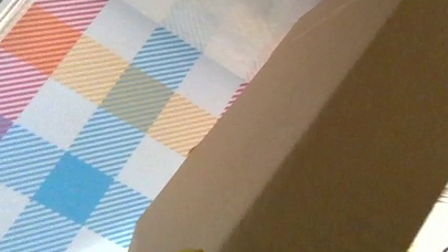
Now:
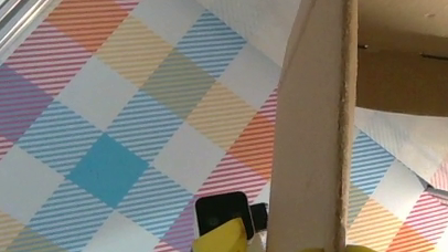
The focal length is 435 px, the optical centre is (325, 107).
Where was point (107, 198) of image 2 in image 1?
[74, 215]
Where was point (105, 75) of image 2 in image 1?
[63, 96]
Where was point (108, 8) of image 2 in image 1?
[61, 30]
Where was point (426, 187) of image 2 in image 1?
hidden
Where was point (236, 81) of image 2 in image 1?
[194, 91]
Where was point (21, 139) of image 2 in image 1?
out of view
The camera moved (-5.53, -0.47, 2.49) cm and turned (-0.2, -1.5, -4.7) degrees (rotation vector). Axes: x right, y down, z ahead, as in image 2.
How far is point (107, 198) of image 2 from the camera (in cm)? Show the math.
In image 1: (74, 215)
Lens distortion: small
Corrected for the turn = (74, 215) rotated by (0.2, 1.5, 4.7) degrees = (81, 192)
Shift in x = 81 - 107 = -26 px
Pixels from centre = 81 - 325 = -244 px
Depth = (focal length * move right - pixels from centre * move ahead) / shift = (435 * (-5.53) - (-244) * 2.49) / (-26) = (-2405.55 - (-607.56)) / (-26) = -1797.99 / (-26) = 69.2 cm
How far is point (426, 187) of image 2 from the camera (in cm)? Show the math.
In image 1: hidden, so can't triangulate
Depth ≈ 84.5 cm
